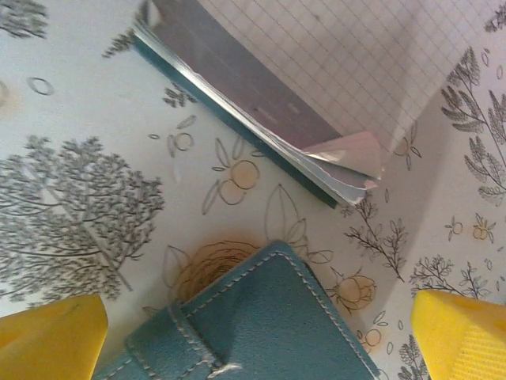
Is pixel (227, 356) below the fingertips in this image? yes
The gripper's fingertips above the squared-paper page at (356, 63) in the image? no
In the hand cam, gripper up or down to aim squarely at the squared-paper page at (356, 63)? up
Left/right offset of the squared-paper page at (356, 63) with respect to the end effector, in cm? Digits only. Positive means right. 3.3
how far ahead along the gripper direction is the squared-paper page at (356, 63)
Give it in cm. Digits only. 4.1
